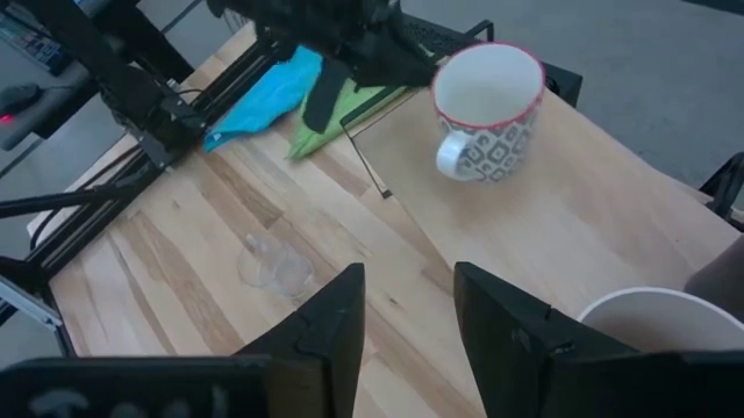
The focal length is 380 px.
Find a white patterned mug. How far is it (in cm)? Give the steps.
Pixel: (489, 80)
Edges: (437, 112), (536, 112)
Size in the image = 536 - 437 = 99 px
True size ~ 7.5 cm
Distance from the camera = focal length * true size / size in the image = 380 * 7.5 / 99 = 28.8 cm
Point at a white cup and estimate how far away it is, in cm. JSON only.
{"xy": [659, 319], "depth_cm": 19.8}
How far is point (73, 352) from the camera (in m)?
0.625
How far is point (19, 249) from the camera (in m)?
0.807
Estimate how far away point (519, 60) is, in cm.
29.7
